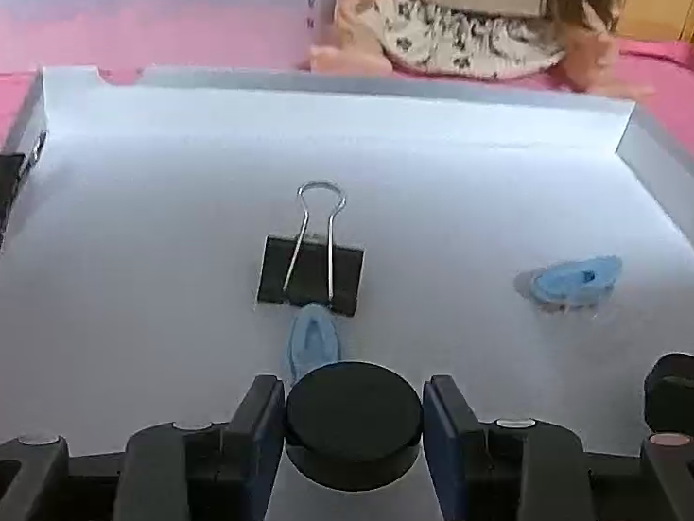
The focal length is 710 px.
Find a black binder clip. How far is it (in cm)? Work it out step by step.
Location: (312, 262)
Edges: (267, 237), (363, 253)
Size in the image = sqrt((363 - 267)^2 + (253 - 237)^2) = 97 px
Real size: about 3.2 cm
Distance from the camera = focal length * real size / size in the image = 710 * 3.2 / 97 = 23.4 cm
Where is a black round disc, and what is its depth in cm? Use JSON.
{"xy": [355, 423], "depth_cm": 13.2}
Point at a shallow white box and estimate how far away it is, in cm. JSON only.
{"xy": [173, 234], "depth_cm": 25.0}
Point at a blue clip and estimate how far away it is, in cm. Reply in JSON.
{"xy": [312, 338], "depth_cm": 21.1}
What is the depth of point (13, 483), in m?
0.076
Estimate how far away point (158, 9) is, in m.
0.366
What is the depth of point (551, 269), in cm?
26.0
